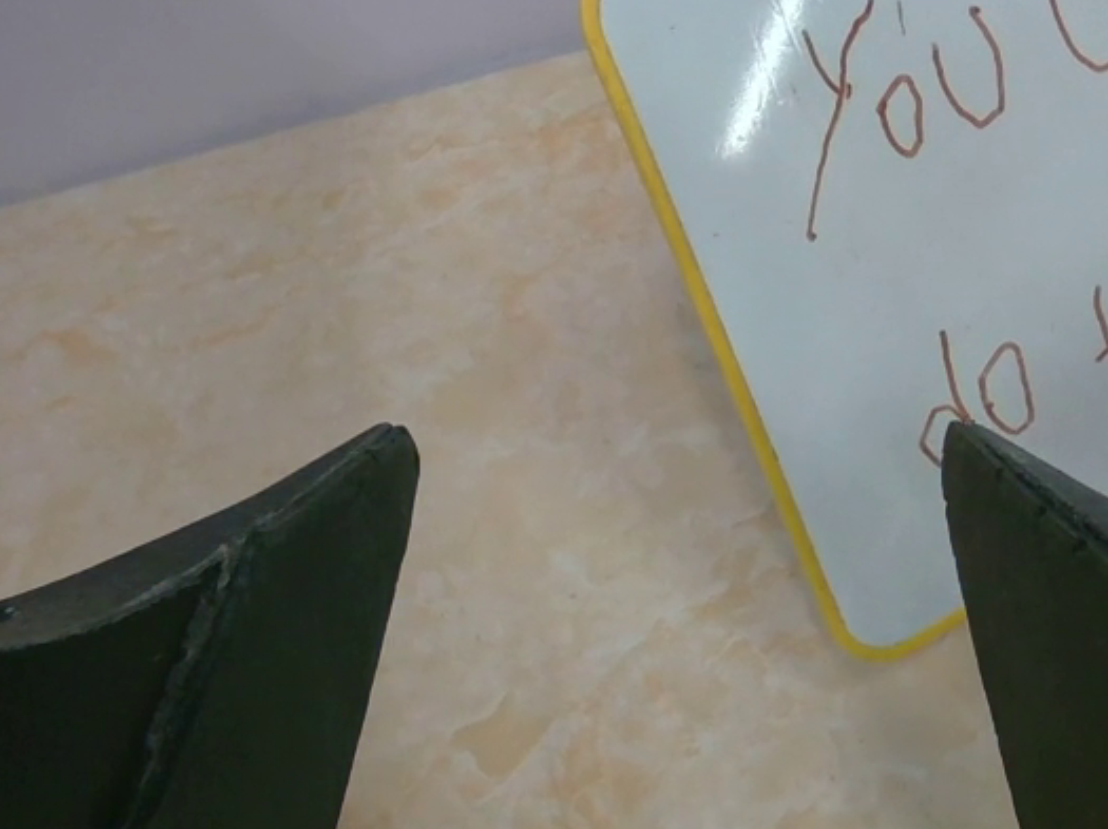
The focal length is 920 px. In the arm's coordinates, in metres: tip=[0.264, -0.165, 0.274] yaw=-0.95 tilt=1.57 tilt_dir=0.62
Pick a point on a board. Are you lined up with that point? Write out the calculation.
Board: pixel (1039, 74)
Going straight down, the gripper lands at: (766, 815)
Error right in the picture ≈ 0.121 m
Error up in the picture ≈ 0.198 m
Picture right, in the arm's axes = (cos(yaw), sin(yaw)) = (cos(-0.95), sin(-0.95)) = (0.582, -0.813)
Picture up, in the arm's axes = (-sin(yaw), cos(yaw)) = (0.813, 0.582)
Move = error right × picture right + error up × picture up = 0.121 × (0.582, -0.813) + 0.198 × (0.813, 0.582) = (0.231, 0.017) m
Goal = tip + move = (0.264, -0.165) + (0.231, 0.017) = (0.495, -0.148) m
Distance to move = √(0.231² + 0.017²) = 0.232 m
Lined up (within 0.02 m)? 0.232 ≥ 0.02, so no
